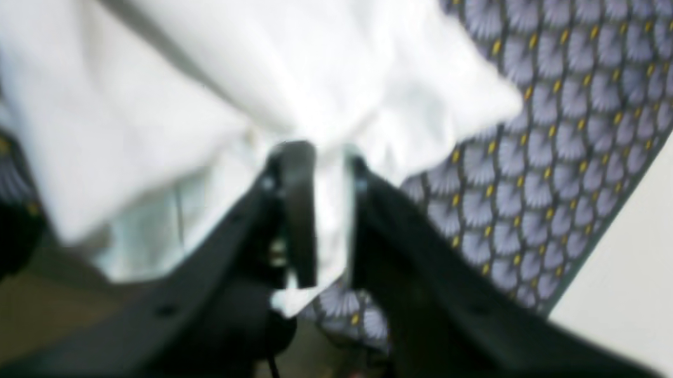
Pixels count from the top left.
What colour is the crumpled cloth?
The crumpled cloth is white.
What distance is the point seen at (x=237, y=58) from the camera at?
12.3cm
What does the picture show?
A blurry close-up shows dark gripper fingers over a crumpled white cloth, with a patterned surface beneath it.
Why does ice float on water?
Ice floats because it is less dense than liquid water.
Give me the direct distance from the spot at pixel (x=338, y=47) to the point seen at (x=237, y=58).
3.9cm
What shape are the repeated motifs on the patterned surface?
Fan or scallop shapes
